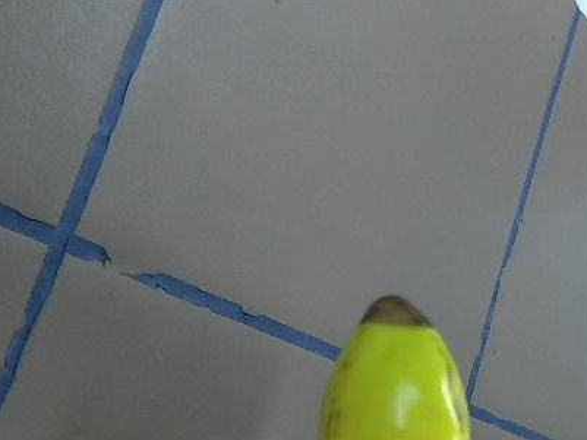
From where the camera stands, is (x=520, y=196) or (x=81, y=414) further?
(x=520, y=196)

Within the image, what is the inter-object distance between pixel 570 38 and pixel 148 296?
0.506 metres

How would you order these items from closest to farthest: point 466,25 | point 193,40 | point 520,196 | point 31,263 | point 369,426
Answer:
point 369,426
point 31,263
point 193,40
point 466,25
point 520,196

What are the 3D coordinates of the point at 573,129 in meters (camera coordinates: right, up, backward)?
(0.273, 0.088, -0.689)

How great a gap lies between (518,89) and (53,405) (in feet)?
1.552

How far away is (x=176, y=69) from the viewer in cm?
37.6

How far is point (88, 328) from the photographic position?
0.345m

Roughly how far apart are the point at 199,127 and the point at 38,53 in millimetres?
98

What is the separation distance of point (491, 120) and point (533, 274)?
0.160 meters

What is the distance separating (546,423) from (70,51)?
0.582 m

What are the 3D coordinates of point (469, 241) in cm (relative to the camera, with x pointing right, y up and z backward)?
(14.6, -1.9, -57.7)

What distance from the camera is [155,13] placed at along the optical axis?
0.366 metres

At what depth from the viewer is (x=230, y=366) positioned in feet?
1.346

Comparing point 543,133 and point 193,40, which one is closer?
point 193,40

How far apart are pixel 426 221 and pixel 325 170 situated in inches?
4.68

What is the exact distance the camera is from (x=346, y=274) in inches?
18.78

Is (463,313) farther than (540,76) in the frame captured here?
No

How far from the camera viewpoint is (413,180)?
52.3 cm

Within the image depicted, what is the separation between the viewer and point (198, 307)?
0.392 m

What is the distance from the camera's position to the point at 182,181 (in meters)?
0.381

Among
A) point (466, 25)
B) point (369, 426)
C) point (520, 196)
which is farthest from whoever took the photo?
point (520, 196)

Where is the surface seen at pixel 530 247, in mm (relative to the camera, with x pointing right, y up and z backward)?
(220, -26, -645)

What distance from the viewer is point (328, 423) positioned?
0.547 feet
